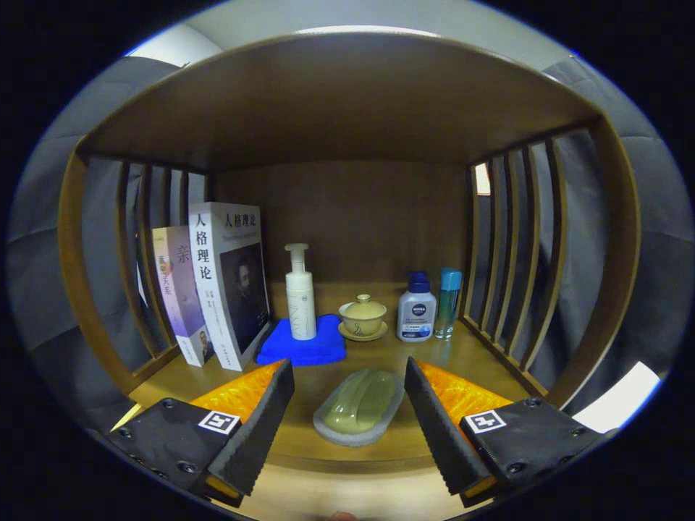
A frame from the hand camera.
What's the depth of the dark blue cap at (419, 285) in this frame? (Unit: mm) Write numbers in words. three hundred fifty-four millimetres
Which is nearest the camera out of the pale green soap bar at (363, 401) and the bright blue cloth at (308, 347)? the pale green soap bar
Pick the nearer of the grey dish at (323, 429) and the mustard-yellow lidded cup at (363, 314). the grey dish
